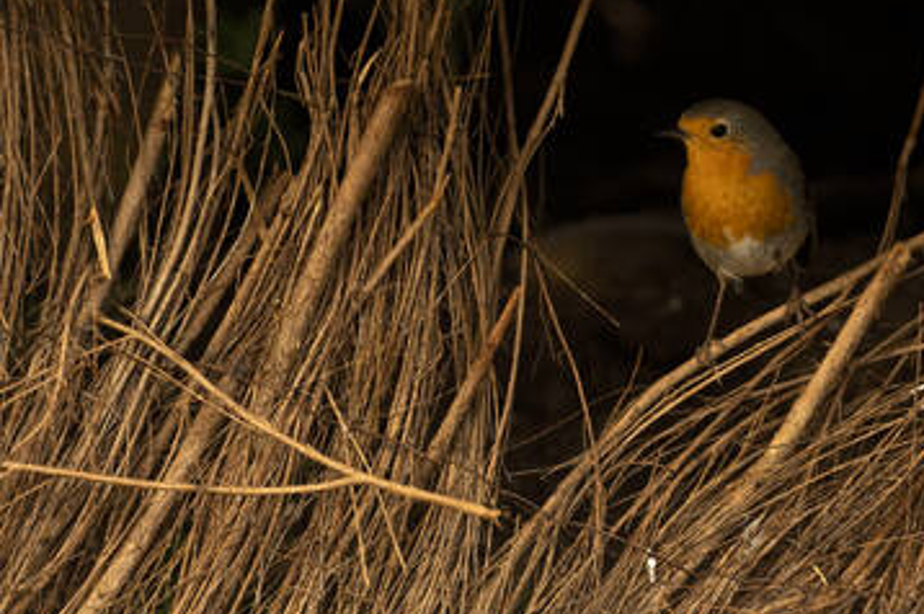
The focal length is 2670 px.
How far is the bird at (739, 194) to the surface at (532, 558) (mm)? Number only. 237
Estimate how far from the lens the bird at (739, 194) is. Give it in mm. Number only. 1283
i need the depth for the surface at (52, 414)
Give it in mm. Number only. 1130
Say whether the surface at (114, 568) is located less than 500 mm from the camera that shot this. no
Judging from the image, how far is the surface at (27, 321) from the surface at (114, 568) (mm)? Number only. 121
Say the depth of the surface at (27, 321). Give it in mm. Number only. 1167
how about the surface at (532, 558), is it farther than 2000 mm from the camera no
